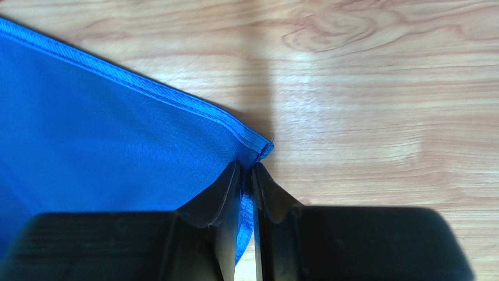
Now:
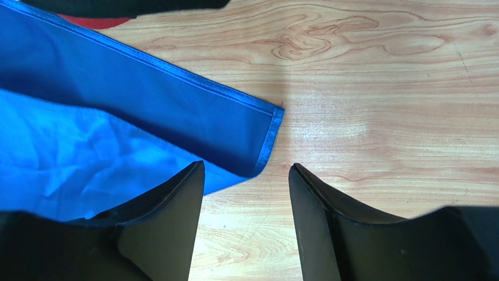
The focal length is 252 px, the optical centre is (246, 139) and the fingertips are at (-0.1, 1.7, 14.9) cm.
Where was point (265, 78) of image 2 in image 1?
[273, 81]
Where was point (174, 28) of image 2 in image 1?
[122, 3]
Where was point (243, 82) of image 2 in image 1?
[239, 88]
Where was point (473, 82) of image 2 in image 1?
out of view
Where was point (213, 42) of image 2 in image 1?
[189, 26]
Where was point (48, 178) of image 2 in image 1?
out of view
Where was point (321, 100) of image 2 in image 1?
[356, 112]
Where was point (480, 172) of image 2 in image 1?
out of view
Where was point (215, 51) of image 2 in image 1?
[192, 41]
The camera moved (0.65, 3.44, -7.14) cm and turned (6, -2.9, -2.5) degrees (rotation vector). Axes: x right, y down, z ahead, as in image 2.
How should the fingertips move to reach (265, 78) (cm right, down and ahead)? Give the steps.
In image 1: (273, 81)
Lens distortion: small
Without the rotation = (273, 81) rotated by (-6, 2.9, 2.5) degrees = (287, 109)
Parallax in y = 109 − 78 = 31 px
Pixels from centre = 109 − 139 = -30 px
Depth = (focal length × move down − pixels from centre × move ahead) ÷ parallax = (252 × 3.44 − (-30) × (-7.14)) ÷ 31 = (866.88 − 214.2) ÷ 31 = 652.68 ÷ 31 = 21.1 cm
Right of the camera = (x − centre x) × depth ÷ focal length = (265 − 246) × 21.1 ÷ 252 = 1.6 cm
Down from the camera = (y − centre y) × depth ÷ focal length = (78 − 139) × 21.1 ÷ 252 = -5.1 cm
From the fingertips = (right, down, depth) − fingertips = (1.6, -5.1, 21.1) − (-0.1, 1.7, 14.9) = (1.7, -6.8, 6.2) cm
Is that point where the fingertips would close? no
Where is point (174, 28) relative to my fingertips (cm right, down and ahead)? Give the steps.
In image 1: (122, 3)
Lens distortion: small
Without the rotation = (122, 3) rotated by (-6, 2.9, 2.5) degrees = (148, 33)
Parallax in x = 148 − 174 = -26 px
Pixels from centre = 148 − 246 = -98 px
Depth = (focal length × move right − pixels from centre × move ahead) ÷ parallax = (252 × 0.65 − (-98) × (-7.14)) ÷ (-26) = (163.8 − 699.72) ÷ (-26) = -535.92 ÷ (-26) = 20.6 cm
Right of the camera = (x − centre x) × depth ÷ focal length = (174 − 246) × 20.6 ÷ 252 = -5.9 cm
Down from the camera = (y − centre y) × depth ÷ focal length = (28 − 139) × 20.6 ÷ 252 = -9.1 cm
From the fingertips = (right, down, depth) − fingertips = (-5.9, -9.1, 20.6) − (-0.1, 1.7, 14.9) = (-5.8, -10.8, 5.7) cm
Is that point where the fingertips would close? no
